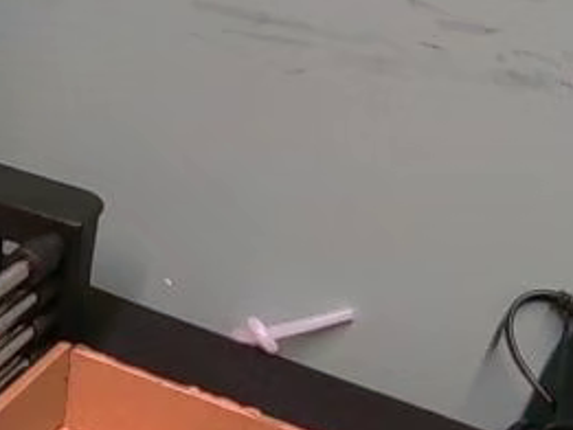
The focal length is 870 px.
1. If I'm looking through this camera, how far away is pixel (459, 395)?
42.5 centimeters
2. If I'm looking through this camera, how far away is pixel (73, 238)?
33.8 centimeters
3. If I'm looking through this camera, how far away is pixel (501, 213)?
38.7 centimeters
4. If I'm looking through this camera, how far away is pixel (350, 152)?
40.1 centimeters
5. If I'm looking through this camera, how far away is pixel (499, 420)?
42.2 centimeters
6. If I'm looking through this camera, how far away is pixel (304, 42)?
39.0 centimeters
